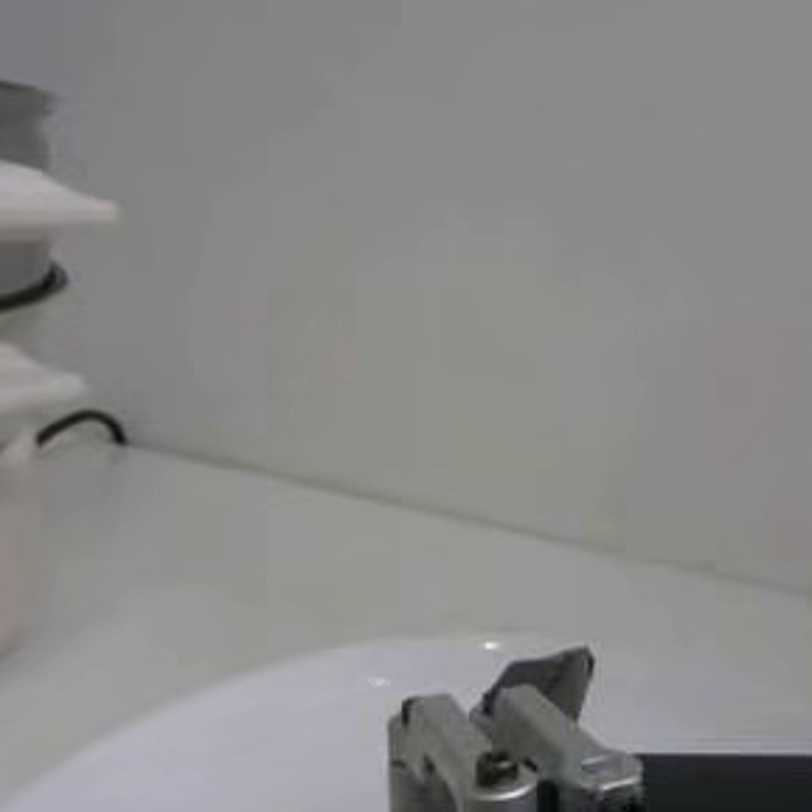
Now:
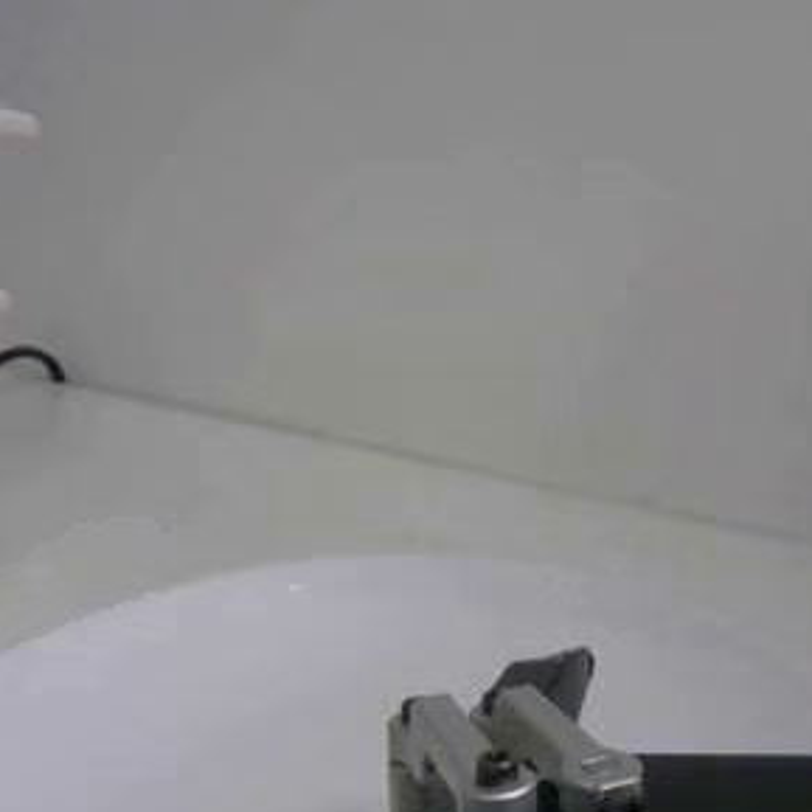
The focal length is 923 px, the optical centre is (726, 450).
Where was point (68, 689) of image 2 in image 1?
[136, 795]
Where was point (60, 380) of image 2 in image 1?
[122, 442]
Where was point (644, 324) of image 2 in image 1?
[707, 385]
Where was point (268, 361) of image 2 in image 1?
[326, 422]
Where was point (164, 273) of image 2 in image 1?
[225, 336]
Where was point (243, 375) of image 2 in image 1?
[301, 436]
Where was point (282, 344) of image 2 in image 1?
[340, 405]
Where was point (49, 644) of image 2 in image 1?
[116, 746]
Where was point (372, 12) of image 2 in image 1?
[434, 76]
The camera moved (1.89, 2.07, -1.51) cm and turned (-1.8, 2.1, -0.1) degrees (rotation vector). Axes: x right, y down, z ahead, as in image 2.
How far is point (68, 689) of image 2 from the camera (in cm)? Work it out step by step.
In image 1: (136, 795)
Lens distortion: too large to triangulate
Depth by eye: about 30.0 cm
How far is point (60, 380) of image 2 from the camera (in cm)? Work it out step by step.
In image 1: (122, 442)
Lens distortion: too large to triangulate
Depth by eye: about 60.7 cm
